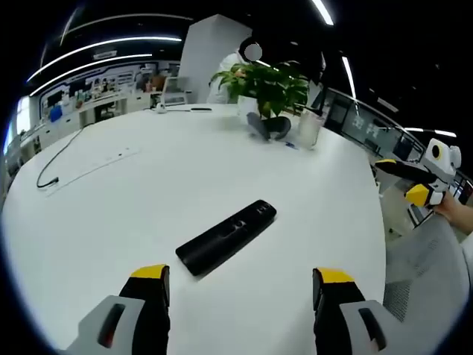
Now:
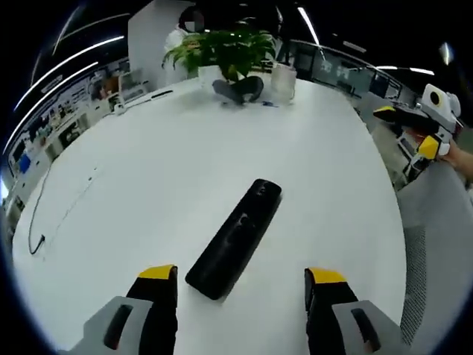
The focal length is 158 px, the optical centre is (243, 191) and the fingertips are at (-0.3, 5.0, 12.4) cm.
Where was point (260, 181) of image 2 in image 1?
[261, 202]
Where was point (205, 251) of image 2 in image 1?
[200, 236]
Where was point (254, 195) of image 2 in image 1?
[254, 210]
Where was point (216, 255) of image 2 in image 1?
[209, 242]
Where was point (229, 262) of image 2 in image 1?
[217, 251]
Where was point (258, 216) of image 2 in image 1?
[252, 226]
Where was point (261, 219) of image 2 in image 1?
[253, 228]
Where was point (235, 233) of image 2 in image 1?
[229, 231]
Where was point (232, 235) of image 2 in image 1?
[227, 232]
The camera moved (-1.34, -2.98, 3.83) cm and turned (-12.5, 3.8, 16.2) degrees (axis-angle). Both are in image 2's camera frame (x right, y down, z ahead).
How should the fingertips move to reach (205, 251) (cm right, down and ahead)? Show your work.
Same point in image 1: (200, 236)
Lens distortion: small
With the camera's turn undone = (200, 236) rotated by (12.5, -3.8, -16.2) degrees = (200, 213)
Parallax in y = 213 - 251 = -38 px
Pixels from centre = 213 - 191 = 22 px
Depth = (focal length × move down - pixels from centre × move ahead) / parallax = (158 × (-2.98) - 22 × 3.83) / (-38) = (-470.84 - 84.26) / (-38) = -555.1 / (-38) = 14.6 cm
Right of the camera ≈ -3.8 cm
Down from the camera ≈ 6.0 cm
Offset = (right, down, depth) - fingertips = (-3.8, 6.0, 14.6) - (-0.3, 5.0, 12.4) = (-3.5, 1.0, 2.2) cm
Between the fingers? no
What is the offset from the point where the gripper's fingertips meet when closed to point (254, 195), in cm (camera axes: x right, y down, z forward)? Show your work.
Same point in image 1: (254, 210)
Lens distortion: small
With the camera's turn undone = (254, 210) rotated by (12.5, -3.8, -16.2) degrees = (244, 173)
Parallax in y = 173 - 195 = -22 px
Pixels from centre = 173 - 191 = -18 px
Depth = (focal length × move down - pixels from centre × move ahead) / parallax = (158 × (-2.98) - (-18) × 3.83) / (-22) = (-470.84 - (-68.94)) / (-22) = -401.9 / (-22) = 18.3 cm
Right of the camera = (x - centre x) × depth / focal length = (254 - 243) × 18.3 / 158 = 1.3 cm
Down from the camera = (y - centre y) × depth / focal length = (195 - 191) × 18.3 / 158 = 0.5 cm
Offset = (right, down, depth) - fingertips = (1.3, 0.5, 18.3) - (-0.3, 5.0, 12.4) = (1.6, -4.5, 5.9) cm
Between the fingers? no
